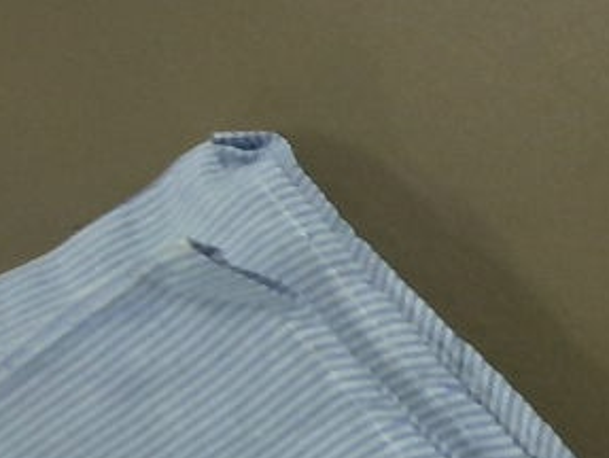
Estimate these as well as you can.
measured depth of pixel (75, 104): 25.0 centimetres.
lens-to-pixel (37, 43) distance: 25.5 centimetres.
pixel (54, 166) z distance from camera: 25.1 centimetres.
pixel (537, 268) camera range: 20.9 centimetres.
pixel (92, 289) camera distance: 22.2 centimetres.
pixel (219, 194) z distance from camera: 22.2 centimetres.
distance camera to pixel (580, 266): 20.6 centimetres.
